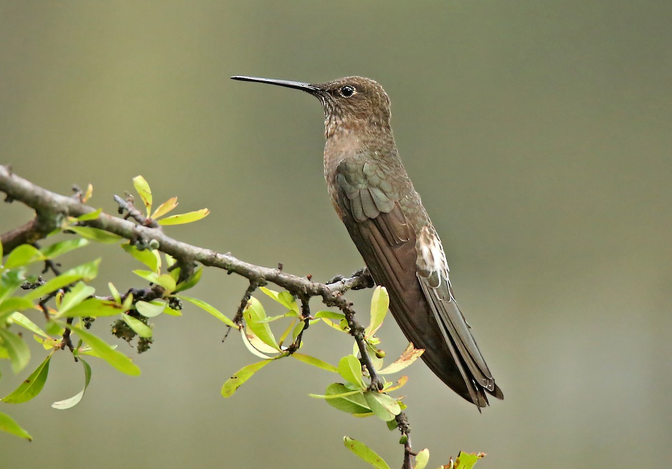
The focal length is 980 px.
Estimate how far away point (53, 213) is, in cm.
43.4
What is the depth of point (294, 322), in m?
0.54
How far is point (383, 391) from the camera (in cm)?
53.4
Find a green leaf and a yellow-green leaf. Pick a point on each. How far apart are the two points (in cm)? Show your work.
Green leaf: pixel (66, 279), depth ≈ 42.8 cm
Yellow-green leaf: pixel (107, 353), depth ≈ 44.3 cm
Difference across the image ≈ 3.7 cm
Depth difference = 44.3 - 42.8 = 1.5 cm
Distance = √(difference across the image² + depth difference²) = √(3.7² + 1.5²) = 4.0 cm
